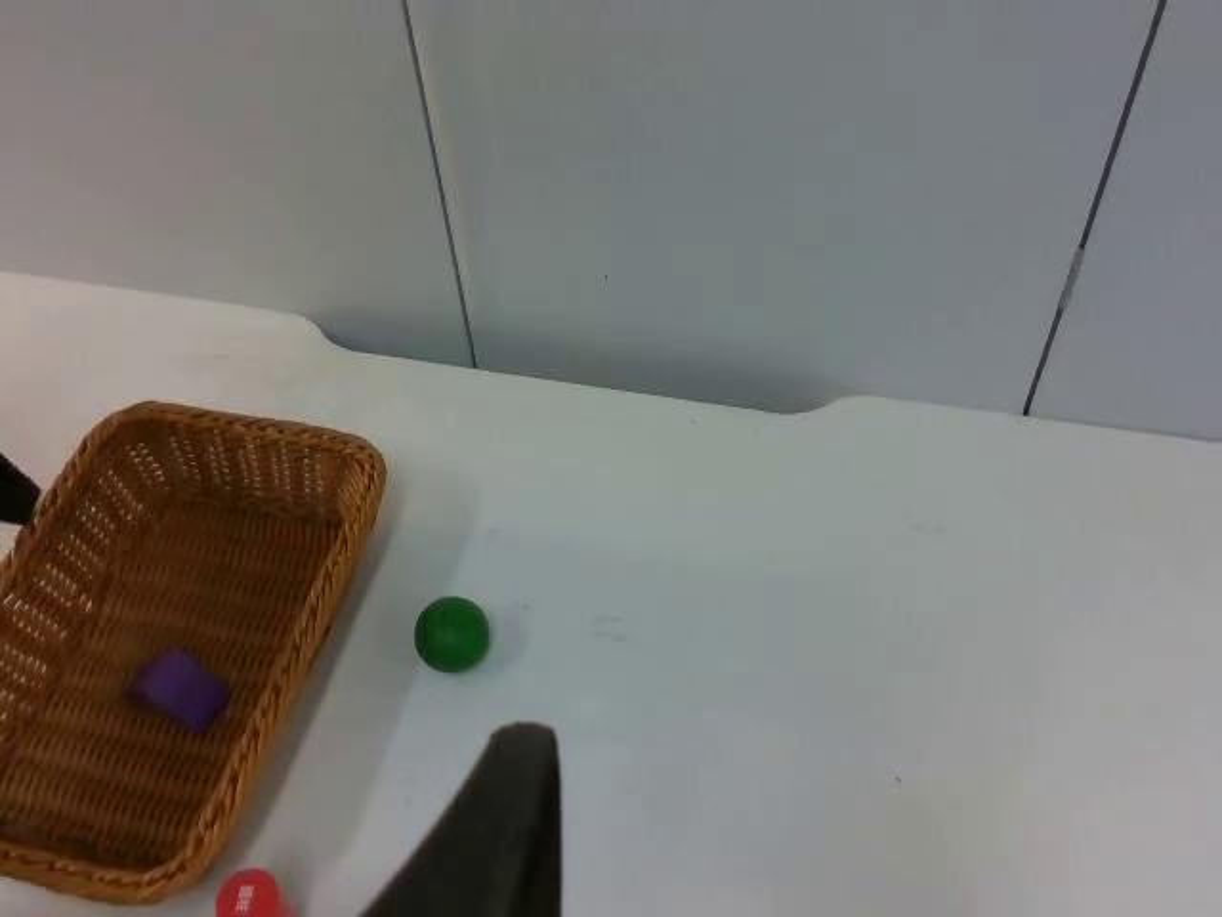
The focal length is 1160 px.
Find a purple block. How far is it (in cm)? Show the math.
Location: (176, 682)
Edge pixels: (147, 666), (222, 712)
Size in pixels = √((222 - 147)² + (712 - 666)²) = 88 px
Physical size ≈ 4.9 cm
Depth = focal length × physical size / size in pixels = 1160 × 4.9 / 88 = 64.6 cm
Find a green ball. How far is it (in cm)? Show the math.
Location: (451, 629)
Edge pixels: (415, 634), (489, 634)
Size in pixels = 489 - 415 = 74 px
Physical size ≈ 4.3 cm
Depth = focal length × physical size / size in pixels = 1160 × 4.3 / 74 = 67.4 cm
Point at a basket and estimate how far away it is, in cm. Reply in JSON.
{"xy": [201, 533], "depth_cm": 75.7}
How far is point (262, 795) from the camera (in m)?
0.645
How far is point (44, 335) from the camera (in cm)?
89.7
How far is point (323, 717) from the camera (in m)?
0.675
